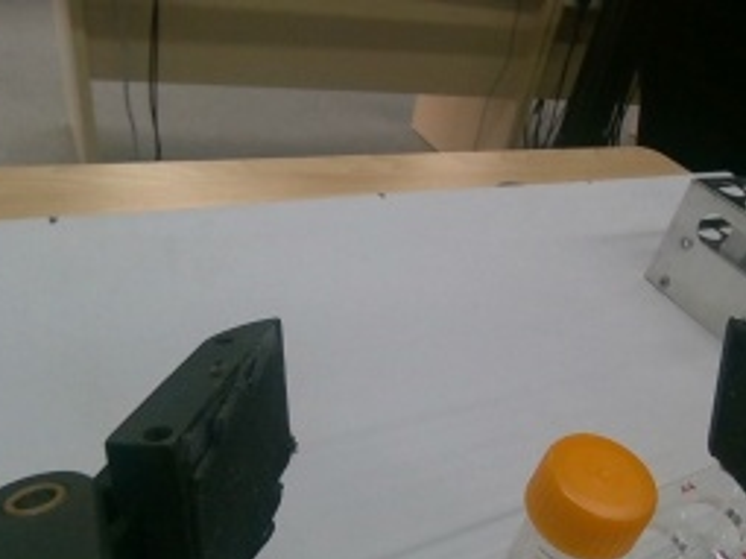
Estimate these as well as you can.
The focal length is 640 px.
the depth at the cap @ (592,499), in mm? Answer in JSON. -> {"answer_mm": 106}
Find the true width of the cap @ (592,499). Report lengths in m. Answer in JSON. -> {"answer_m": 0.020}
